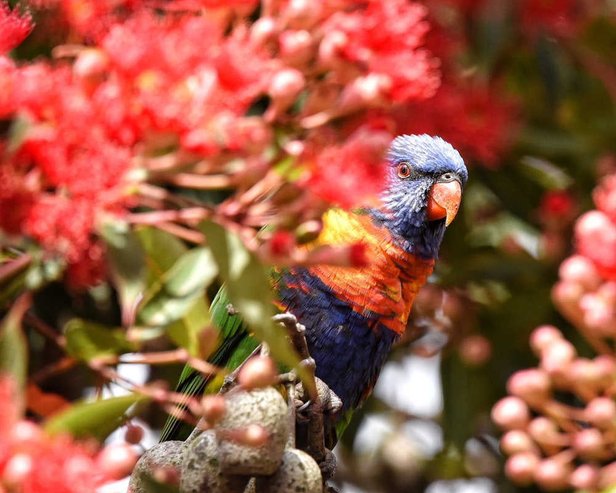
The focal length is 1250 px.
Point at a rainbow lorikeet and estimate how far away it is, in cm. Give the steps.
Pixel: (357, 293)
Edges: (162, 440), (461, 157)
Apparent size = sqrt((461 - 162)**2 + (440 - 157)**2) = 412 px
Real size ~ 21.6 cm
Depth = focal length * real size / apparent size = 1250 * 21.6 / 412 = 65.5 cm
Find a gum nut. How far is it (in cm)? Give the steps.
Pixel: (246, 419)
Edges: (243, 474), (263, 387)
Apparent size = sqrt((263 - 243)**2 + (474 - 387)**2) = 89 px
Real size ~ 3.3 cm
Depth = focal length * real size / apparent size = 1250 * 3.3 / 89 = 46.3 cm
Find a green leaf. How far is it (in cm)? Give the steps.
Pixel: (248, 289)
Edges: (210, 221), (302, 375)
Apparent size = sqrt((302 - 210)**2 + (375 - 221)**2) = 179 px
Real size ~ 6.9 cm
Depth = focal length * real size / apparent size = 1250 * 6.9 / 179 = 48.2 cm
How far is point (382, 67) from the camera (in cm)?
56.6
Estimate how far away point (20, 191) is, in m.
0.49
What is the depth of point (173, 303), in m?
0.50
